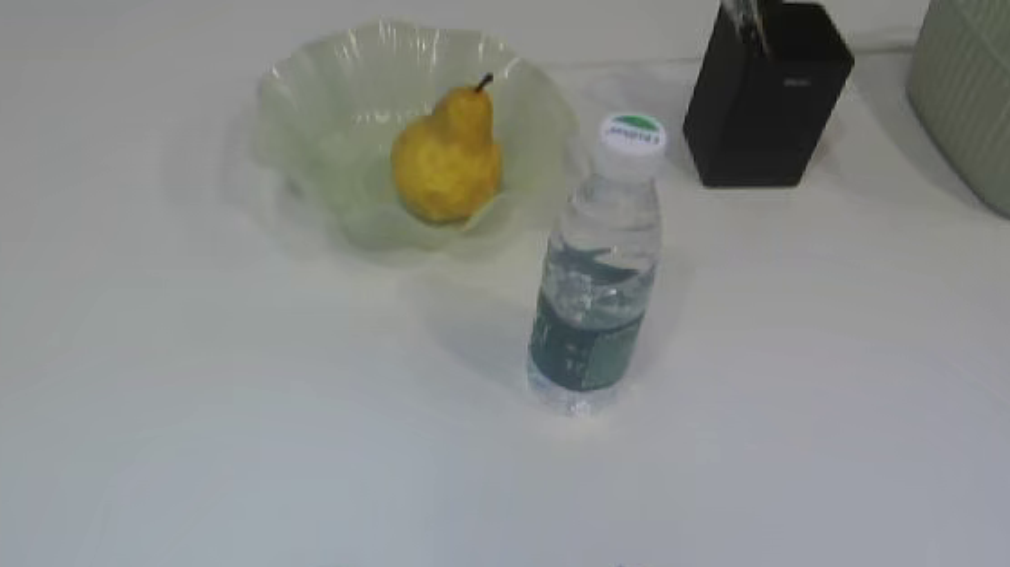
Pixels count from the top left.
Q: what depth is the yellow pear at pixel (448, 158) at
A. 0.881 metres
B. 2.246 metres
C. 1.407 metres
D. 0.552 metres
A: D. 0.552 metres
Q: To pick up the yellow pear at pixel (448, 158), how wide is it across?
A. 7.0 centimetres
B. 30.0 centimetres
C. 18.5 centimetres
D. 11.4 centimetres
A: A. 7.0 centimetres
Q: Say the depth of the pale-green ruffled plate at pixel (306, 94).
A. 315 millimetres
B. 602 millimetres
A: B. 602 millimetres
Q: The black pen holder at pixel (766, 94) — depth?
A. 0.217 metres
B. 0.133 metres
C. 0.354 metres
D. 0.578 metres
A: D. 0.578 metres
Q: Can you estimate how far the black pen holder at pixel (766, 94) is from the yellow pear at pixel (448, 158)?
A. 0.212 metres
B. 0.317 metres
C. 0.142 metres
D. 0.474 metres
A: A. 0.212 metres
